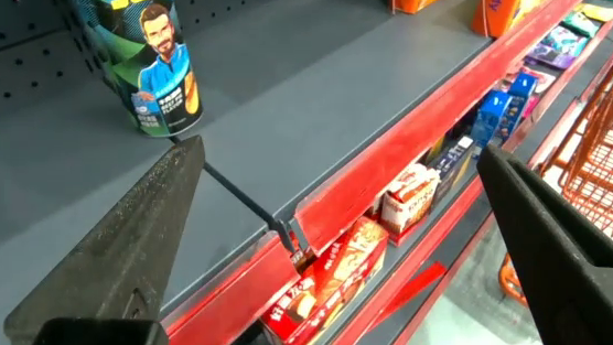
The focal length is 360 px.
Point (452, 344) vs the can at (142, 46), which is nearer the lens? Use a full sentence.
Depth-wise, of point (452, 344) and the can at (142, 46), the nearer is the can at (142, 46).
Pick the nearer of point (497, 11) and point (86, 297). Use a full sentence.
Looking at point (497, 11) and point (86, 297), the camera sits closer to point (86, 297).
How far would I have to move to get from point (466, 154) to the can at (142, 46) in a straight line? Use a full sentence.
Taking depth into account, point (466, 154) and the can at (142, 46) are 0.678 m apart.
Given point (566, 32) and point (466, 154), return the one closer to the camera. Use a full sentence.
When point (566, 32) and point (466, 154) are compared by distance to the camera, the closer is point (466, 154).
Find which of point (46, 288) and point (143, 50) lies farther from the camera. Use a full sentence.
Of the pair point (46, 288) and point (143, 50), the one farther out is point (143, 50).
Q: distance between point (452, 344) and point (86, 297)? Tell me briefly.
The 3D distance between point (452, 344) and point (86, 297) comes to 1.140 m.
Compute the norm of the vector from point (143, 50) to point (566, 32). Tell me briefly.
The distance from point (143, 50) to point (566, 32) is 1.269 m.
